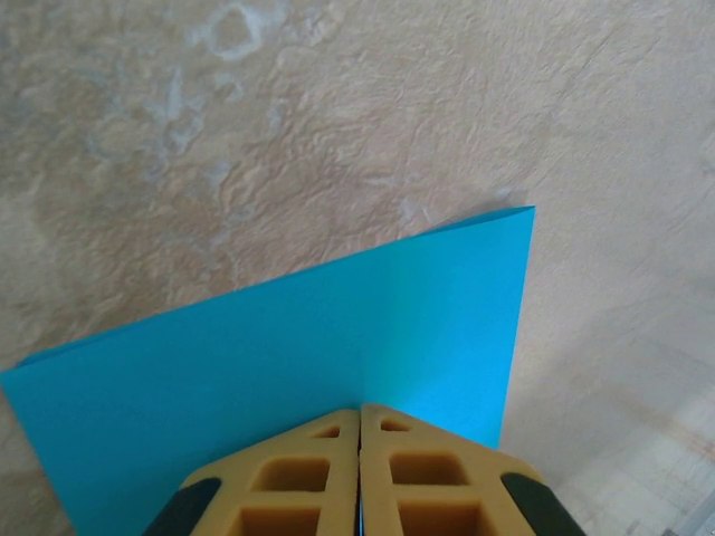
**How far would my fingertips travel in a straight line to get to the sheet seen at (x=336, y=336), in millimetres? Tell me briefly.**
It's 25 mm.

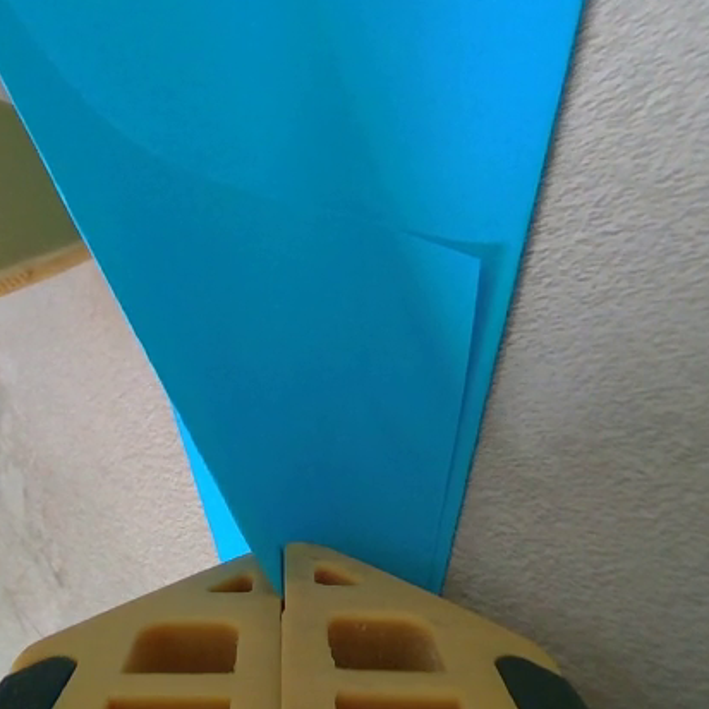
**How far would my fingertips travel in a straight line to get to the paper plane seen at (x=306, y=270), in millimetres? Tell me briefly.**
It's 43 mm.

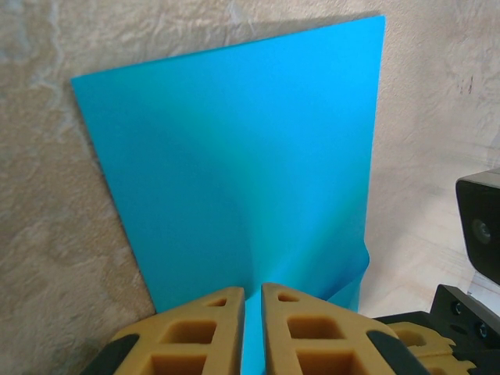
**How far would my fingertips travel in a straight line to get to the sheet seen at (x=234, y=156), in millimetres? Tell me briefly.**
It's 46 mm.

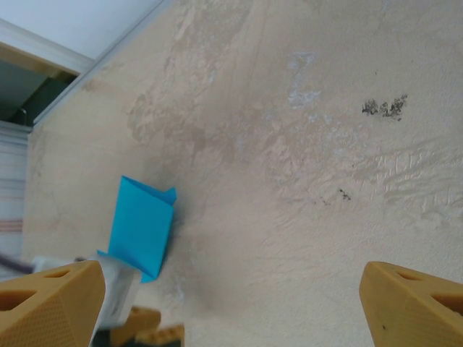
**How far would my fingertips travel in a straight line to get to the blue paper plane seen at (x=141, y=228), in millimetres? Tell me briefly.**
It's 278 mm.

